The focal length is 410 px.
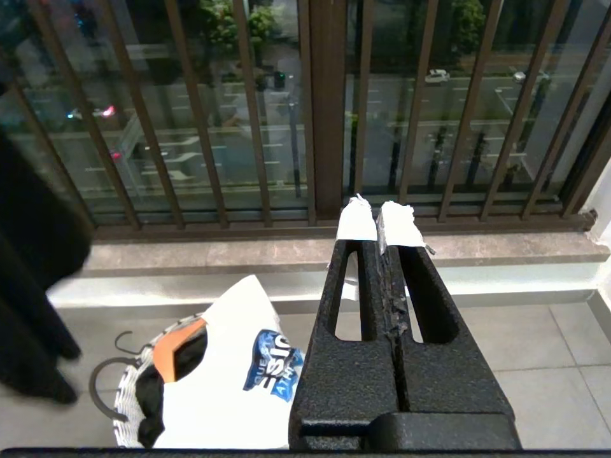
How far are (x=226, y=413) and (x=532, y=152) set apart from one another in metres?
0.956

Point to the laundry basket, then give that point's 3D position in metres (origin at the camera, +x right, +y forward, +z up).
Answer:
[122, 394], at (-0.378, 0.888, -0.345)

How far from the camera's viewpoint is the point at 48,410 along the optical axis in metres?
1.187

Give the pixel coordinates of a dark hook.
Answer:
[94, 389]

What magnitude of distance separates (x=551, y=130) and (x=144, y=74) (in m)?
0.968

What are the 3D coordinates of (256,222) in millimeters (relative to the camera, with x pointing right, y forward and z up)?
(-137, 1203, 20)

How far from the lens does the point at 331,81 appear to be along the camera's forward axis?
2.919 feet

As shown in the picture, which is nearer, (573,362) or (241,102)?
(241,102)

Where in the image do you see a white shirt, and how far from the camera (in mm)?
(236, 374), 863 mm

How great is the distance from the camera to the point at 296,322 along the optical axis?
131.1 centimetres

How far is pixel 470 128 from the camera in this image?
0.974 metres

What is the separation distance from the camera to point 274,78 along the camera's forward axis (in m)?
0.915

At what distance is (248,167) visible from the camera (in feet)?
3.620

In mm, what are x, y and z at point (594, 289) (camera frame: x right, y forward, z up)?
(914, 1223, -192)

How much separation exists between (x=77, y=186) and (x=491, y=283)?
121.6 centimetres

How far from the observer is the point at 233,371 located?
2.853 ft

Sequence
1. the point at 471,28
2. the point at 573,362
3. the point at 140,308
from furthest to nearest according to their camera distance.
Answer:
the point at 140,308 > the point at 573,362 > the point at 471,28

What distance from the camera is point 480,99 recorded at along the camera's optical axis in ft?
3.035

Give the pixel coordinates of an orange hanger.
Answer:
(177,340)

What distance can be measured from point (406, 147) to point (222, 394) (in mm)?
702

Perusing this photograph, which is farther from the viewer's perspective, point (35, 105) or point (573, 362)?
point (573, 362)
